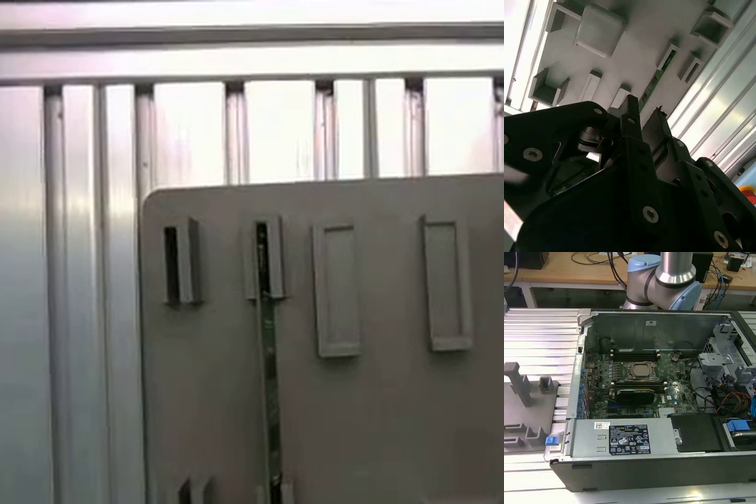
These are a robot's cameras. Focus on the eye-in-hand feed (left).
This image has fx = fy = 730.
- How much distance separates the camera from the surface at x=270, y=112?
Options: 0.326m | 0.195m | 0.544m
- 0.326m
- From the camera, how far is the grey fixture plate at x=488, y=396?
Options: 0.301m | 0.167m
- 0.301m
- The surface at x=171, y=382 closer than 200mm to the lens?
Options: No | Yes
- No
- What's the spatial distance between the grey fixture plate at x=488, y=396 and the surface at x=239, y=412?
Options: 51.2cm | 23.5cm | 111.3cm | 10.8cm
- 10.8cm
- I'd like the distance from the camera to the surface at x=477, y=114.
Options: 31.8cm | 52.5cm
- 31.8cm
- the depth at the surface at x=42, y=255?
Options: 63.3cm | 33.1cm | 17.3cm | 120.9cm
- 33.1cm
